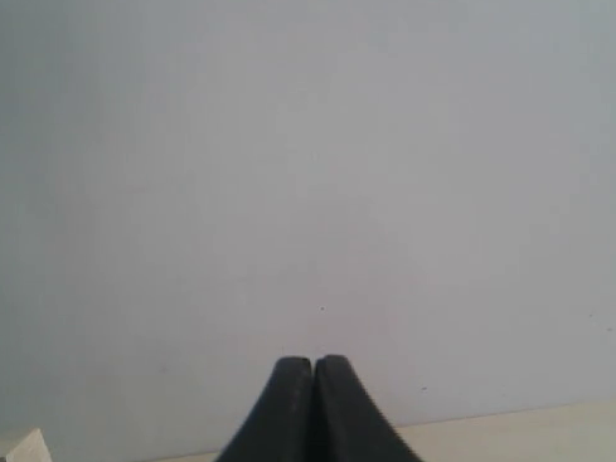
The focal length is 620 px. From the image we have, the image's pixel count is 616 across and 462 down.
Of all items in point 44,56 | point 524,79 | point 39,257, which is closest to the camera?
point 524,79

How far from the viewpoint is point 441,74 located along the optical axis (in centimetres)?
64.1

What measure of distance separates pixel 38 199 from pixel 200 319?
0.249m

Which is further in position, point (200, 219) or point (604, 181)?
point (200, 219)

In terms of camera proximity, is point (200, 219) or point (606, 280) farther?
point (200, 219)

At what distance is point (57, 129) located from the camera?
0.740m

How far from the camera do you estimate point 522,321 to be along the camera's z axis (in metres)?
0.675

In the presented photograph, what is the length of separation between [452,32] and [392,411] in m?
0.430

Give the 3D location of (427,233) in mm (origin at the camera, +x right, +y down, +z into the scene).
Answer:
(131, 3, 679)

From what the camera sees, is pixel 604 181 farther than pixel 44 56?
No

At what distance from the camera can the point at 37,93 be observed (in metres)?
0.734

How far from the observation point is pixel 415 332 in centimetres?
70.7

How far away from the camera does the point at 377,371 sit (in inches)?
28.75

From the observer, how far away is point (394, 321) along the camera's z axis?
71.0 centimetres

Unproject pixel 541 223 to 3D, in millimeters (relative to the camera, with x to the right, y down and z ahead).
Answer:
(244, -8, 654)

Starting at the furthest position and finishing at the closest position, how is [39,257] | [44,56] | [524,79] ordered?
[39,257] → [44,56] → [524,79]

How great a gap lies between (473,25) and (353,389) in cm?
59.2

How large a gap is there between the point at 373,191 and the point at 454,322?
0.172 metres

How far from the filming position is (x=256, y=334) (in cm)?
75.5

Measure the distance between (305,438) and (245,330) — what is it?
676 millimetres

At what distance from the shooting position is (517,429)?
0.659 meters

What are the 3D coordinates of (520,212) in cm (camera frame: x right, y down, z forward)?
(22.4, -2.0, 65.6)

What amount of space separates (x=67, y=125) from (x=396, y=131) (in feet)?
1.265
